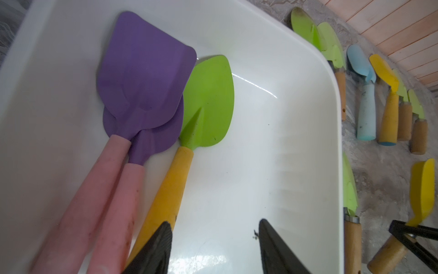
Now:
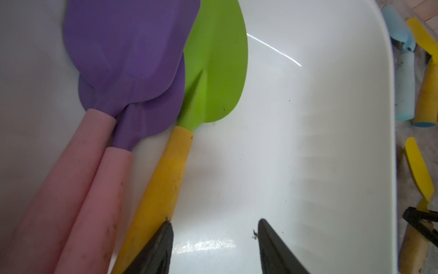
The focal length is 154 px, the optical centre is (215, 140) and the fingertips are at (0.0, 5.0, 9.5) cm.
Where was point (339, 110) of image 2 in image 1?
[305, 134]
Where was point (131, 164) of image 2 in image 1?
[143, 175]
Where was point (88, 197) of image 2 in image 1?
[113, 200]
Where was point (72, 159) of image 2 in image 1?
[100, 173]
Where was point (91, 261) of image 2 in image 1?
[118, 247]
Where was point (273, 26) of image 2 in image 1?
[254, 69]
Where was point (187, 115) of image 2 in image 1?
[191, 140]
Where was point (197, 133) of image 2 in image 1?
[196, 153]
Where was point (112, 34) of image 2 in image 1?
[131, 79]
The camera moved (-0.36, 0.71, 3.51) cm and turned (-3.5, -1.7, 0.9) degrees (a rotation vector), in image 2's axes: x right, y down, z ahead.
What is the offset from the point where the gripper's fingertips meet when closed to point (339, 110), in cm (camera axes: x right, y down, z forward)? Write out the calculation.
Match in image 1: (305, 134)
Lens distortion: small
Without the rotation = (305, 134) rotated by (3.5, 1.7, -0.9) degrees = (311, 123)
Disparity in x = 311 − 339 = -28 px
Pixels from centre = 311 − 215 = 96 px
Depth = (focal length × move right − pixels from centre × move ahead) ÷ disparity = (154 × (-0.36) − 96 × 3.51) ÷ (-28) = (-55.44 − 336.96) ÷ (-28) = -392.4 ÷ (-28) = 14.0 cm
Right of the camera ≈ 11.4 cm
Down from the camera ≈ -2.5 cm
Offset = (right, down, depth) − fingertips = (11.4, -2.5, 14.0) − (0.0, 5.0, 9.5) = (11.4, -7.5, 4.5) cm
If I closed now, would that point be between the fingertips? no
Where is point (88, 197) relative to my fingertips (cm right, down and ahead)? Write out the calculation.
Match in image 1: (113, 200)
Lens distortion: small
Without the rotation = (113, 200) rotated by (3.5, 1.7, -0.9) degrees = (122, 190)
Disparity in x = 122 − 88 = 34 px
Pixels from centre = 122 − 215 = -93 px
Depth = (focal length × move right − pixels from centre × move ahead) ÷ disparity = (154 × (-0.36) − (-93) × 3.51) ÷ 34 = (-55.44 − (-326.43)) ÷ 34 = 270.99 ÷ 34 = 8.0 cm
Right of the camera ≈ -6.6 cm
Down from the camera ≈ 2.8 cm
Offset = (right, down, depth) − fingertips = (-6.6, 2.8, 8.0) − (0.0, 5.0, 9.5) = (-6.6, -2.2, -1.5) cm
If I closed now, would that point be between the fingertips? no
